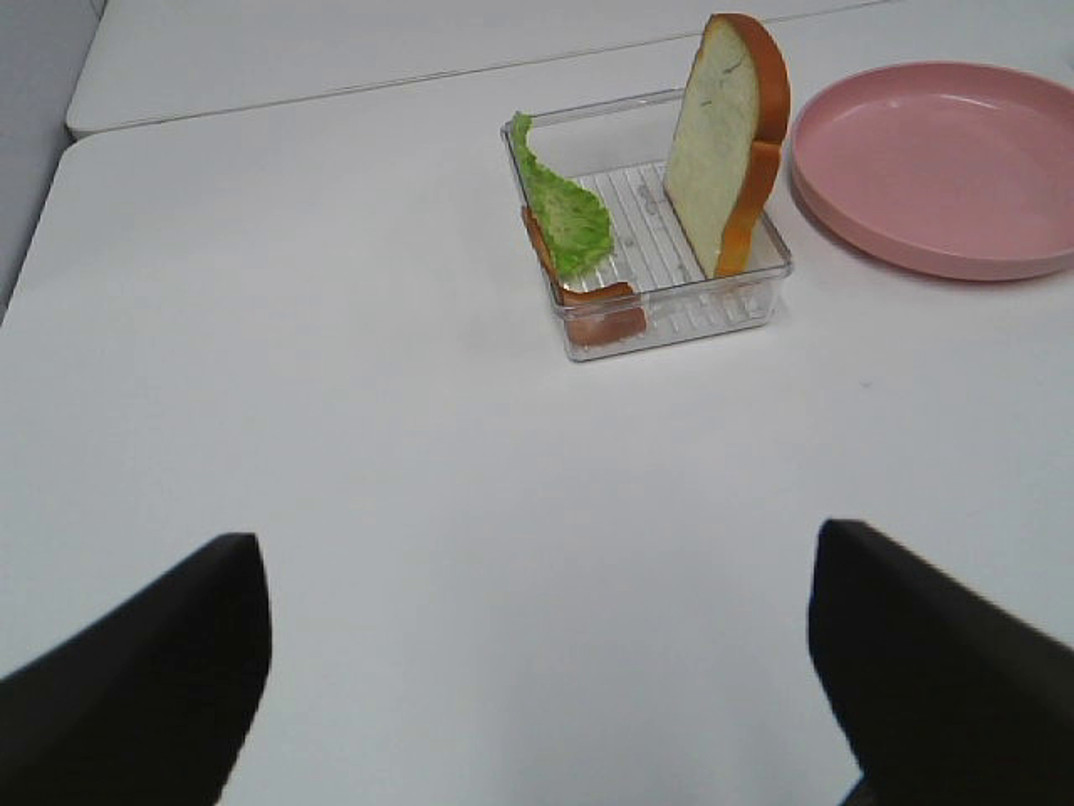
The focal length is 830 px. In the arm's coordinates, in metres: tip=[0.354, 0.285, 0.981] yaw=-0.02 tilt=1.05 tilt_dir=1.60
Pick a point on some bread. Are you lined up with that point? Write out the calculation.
Bread: at (722, 168)
Going straight down, the gripper lands: below the picture
Offset right in the picture ~ 0.098 m
Offset up in the picture ~ 0.335 m
Picture right, in the arm's axes = (cos(yaw), sin(yaw)) = (cos(-0.02), sin(-0.02)) = (1.000, -0.020)
Picture up, in the arm's axes = (-sin(yaw), cos(yaw)) = (0.020, 1.000)
Move = offset right * picture right + offset up * picture up = 0.098 * (1.000, -0.020) + 0.335 * (0.020, 1.000) = (0.105, 0.333) m
Target = tip + move = (0.354, 0.285) + (0.105, 0.333) = (0.459, 0.618) m
Length of the move = sqrt(0.105**2 + 0.333**2) = 0.349 m
Lined up (within 0.02 m)? 0.349 >= 0.02, so no
